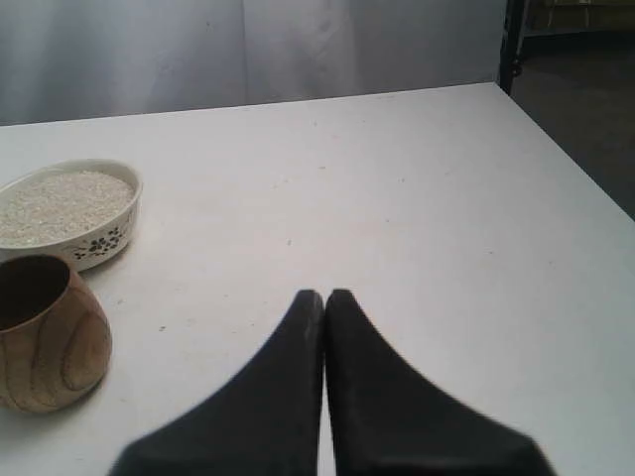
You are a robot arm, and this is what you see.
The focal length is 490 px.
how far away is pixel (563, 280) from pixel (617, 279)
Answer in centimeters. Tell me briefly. Around 4.0 centimetres.
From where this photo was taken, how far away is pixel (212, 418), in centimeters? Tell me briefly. Estimated at 6.6 centimetres.
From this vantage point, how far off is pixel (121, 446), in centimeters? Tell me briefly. Looks like 27.8 centimetres.
